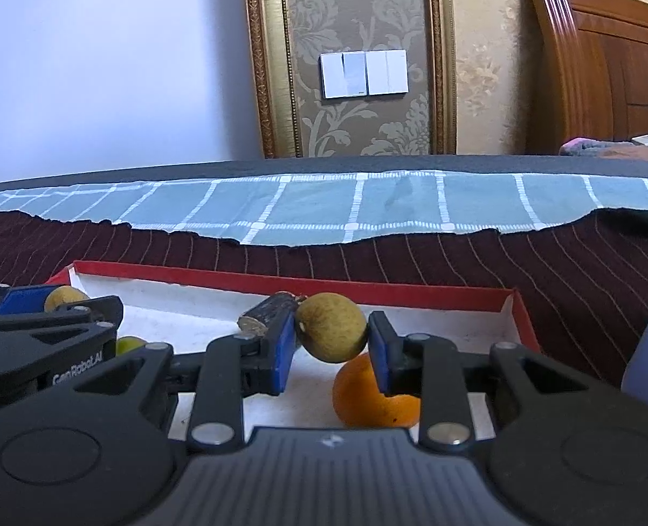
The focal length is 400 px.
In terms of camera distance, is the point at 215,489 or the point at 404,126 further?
the point at 404,126

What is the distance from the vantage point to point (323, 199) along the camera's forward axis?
42.2 centimetres

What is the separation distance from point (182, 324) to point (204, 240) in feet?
0.380

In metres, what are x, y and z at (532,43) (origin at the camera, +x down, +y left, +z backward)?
(-0.517, -0.507, -0.765)

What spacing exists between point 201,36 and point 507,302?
801 millimetres

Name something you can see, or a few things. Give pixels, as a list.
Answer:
- orange [371, 399]

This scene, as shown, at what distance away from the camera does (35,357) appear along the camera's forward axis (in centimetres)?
8.8

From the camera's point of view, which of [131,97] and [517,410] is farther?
[131,97]

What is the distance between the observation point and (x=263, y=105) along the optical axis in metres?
0.718

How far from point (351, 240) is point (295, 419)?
0.189m

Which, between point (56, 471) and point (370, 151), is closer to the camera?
point (56, 471)

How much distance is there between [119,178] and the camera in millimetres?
567

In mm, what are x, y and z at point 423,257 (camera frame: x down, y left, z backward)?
(-3, -76, -303)

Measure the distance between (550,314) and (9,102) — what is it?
3.699ft

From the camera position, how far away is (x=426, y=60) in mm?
724

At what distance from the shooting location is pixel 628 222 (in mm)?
292

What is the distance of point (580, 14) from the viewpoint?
2.186 feet

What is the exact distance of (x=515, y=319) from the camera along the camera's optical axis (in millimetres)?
201
